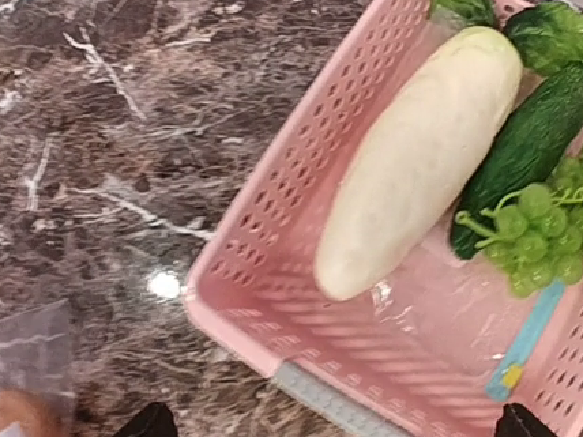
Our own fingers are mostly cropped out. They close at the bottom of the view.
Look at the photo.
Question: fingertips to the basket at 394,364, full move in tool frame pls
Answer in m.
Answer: 0.037 meters right, 0.132 meters down and 0.148 meters forward

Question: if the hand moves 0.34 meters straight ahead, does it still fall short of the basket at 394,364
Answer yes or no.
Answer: No

